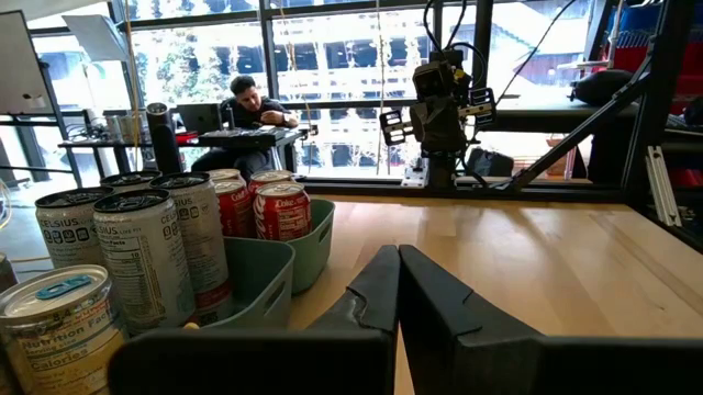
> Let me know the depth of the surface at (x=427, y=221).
Its depth is about 661 mm.
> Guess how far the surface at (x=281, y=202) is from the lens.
Roughly 402 mm.
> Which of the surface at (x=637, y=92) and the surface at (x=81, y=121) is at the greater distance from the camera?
My answer is the surface at (x=81, y=121).
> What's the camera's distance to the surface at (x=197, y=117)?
Approximately 2054 mm.
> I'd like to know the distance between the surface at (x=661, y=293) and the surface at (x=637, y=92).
Just about 428 mm.
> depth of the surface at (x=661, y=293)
Close to 420 mm.
